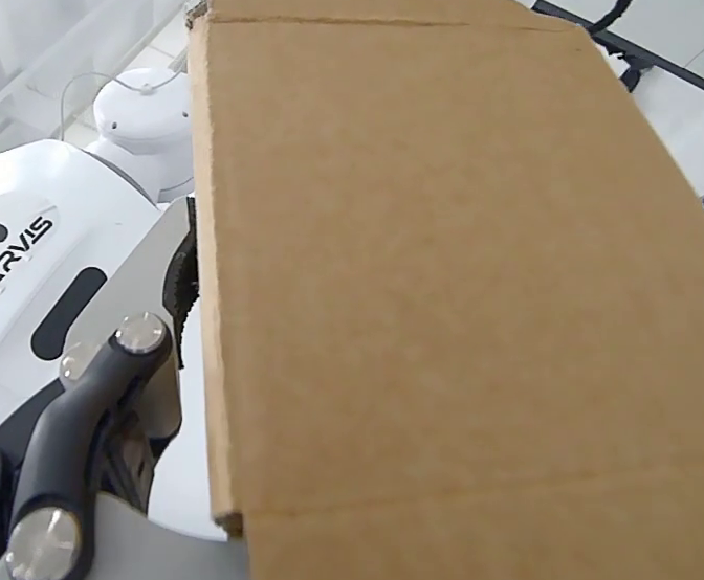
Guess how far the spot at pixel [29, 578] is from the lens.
0.054 m
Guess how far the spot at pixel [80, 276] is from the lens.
0.318 m
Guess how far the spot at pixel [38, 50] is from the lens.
4.147 m
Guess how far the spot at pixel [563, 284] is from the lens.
0.076 m
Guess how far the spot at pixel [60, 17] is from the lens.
4.194 m
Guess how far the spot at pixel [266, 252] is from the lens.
0.067 m
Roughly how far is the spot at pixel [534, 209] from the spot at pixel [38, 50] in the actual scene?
5.581 m
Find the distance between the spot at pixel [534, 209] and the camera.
0.079 m
